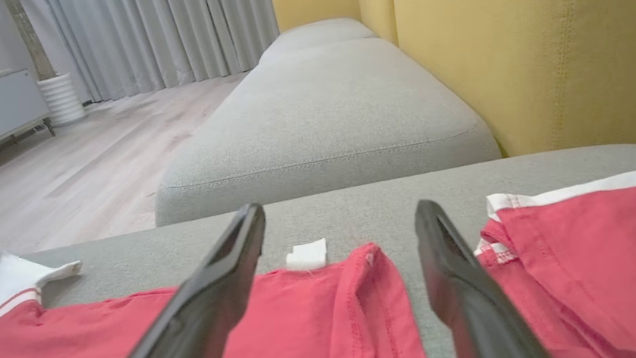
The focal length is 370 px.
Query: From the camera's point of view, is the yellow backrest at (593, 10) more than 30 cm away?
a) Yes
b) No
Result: a) Yes
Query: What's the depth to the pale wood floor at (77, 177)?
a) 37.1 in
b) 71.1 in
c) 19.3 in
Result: b) 71.1 in
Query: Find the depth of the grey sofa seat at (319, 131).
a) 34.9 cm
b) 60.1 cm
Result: b) 60.1 cm
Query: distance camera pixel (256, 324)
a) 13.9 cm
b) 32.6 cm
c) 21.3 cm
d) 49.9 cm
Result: c) 21.3 cm
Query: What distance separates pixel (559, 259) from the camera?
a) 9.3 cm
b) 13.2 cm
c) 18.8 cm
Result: c) 18.8 cm
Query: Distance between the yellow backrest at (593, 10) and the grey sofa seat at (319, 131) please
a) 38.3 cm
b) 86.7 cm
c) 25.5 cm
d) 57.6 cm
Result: a) 38.3 cm
